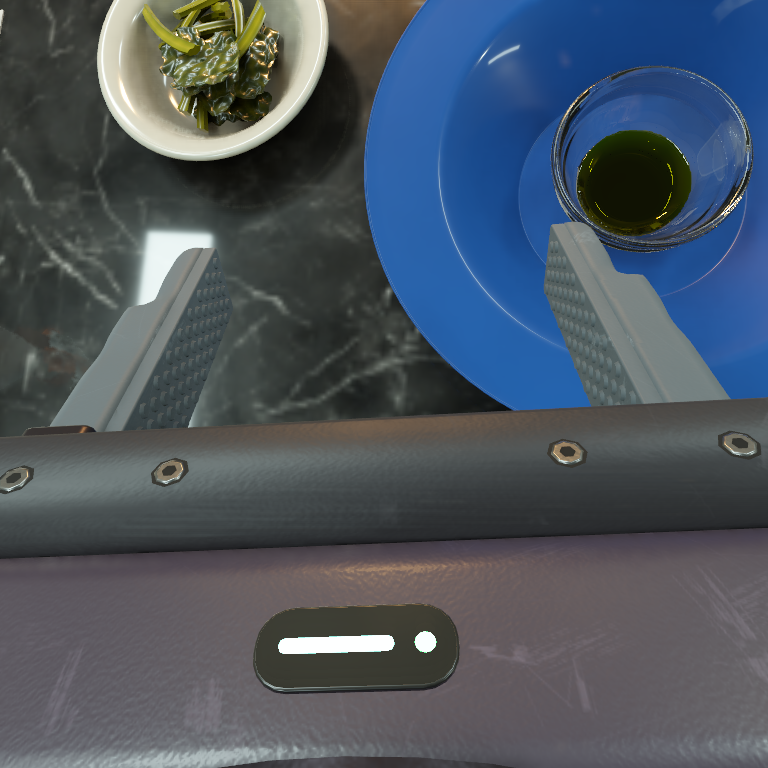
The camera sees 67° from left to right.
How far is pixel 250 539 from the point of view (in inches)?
2.59

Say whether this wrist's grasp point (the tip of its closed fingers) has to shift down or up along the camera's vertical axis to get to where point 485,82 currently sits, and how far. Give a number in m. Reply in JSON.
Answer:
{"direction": "up", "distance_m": 0.096}

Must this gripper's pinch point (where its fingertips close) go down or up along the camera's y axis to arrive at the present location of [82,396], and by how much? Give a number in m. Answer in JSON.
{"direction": "down", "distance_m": 0.035}

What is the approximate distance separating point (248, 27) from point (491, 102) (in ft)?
0.391

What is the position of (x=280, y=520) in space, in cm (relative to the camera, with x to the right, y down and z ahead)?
(-1.2, 1.6, 6.7)

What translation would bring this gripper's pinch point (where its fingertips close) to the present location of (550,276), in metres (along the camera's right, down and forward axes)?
(0.044, 0.004, -0.009)

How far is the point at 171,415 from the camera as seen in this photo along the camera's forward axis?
120mm

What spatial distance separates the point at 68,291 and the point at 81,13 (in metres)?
0.157

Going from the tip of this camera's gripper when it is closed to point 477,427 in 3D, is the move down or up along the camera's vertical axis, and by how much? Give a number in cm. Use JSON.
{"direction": "down", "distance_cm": 3.8}

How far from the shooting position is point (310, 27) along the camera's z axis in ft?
0.877

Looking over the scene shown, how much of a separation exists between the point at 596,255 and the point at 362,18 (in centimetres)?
23.1

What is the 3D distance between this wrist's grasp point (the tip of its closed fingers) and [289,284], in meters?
0.134

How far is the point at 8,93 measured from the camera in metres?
0.319

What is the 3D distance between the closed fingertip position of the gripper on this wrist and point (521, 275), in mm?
105

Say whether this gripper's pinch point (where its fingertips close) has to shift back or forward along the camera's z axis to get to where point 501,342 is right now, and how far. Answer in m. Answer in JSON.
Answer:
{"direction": "forward", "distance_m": 0.064}

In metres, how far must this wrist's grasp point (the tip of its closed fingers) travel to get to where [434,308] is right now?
0.071

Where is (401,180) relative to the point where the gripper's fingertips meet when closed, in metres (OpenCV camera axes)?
(0.007, -0.051, 0.076)

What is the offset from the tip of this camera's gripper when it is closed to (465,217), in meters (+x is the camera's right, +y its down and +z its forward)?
(0.034, -0.037, 0.080)

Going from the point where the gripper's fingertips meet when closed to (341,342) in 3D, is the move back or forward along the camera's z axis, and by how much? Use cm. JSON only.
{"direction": "forward", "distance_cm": 11.7}

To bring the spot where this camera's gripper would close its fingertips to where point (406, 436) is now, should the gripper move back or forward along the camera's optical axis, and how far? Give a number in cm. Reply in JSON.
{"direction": "back", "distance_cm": 8.5}
